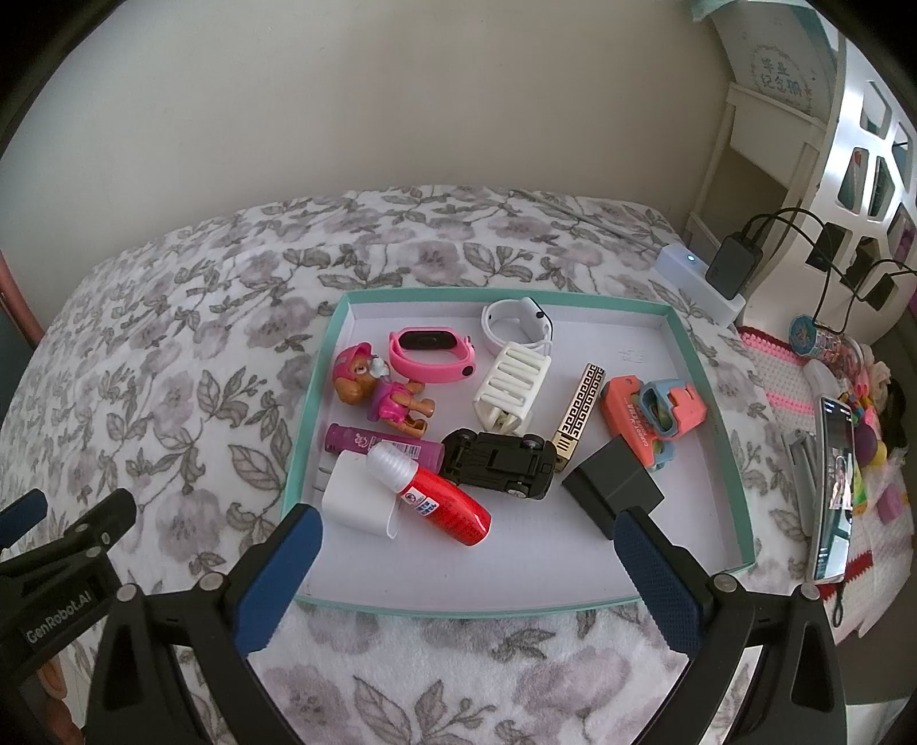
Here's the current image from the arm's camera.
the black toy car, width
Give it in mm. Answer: Maybe 32 millimetres.
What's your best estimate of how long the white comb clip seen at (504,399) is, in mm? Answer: Approximately 55 millimetres.
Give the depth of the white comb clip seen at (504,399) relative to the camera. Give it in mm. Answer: The camera is 195 millimetres from the white comb clip seen at (504,399).
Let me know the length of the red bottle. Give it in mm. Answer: About 77 millimetres, I think.
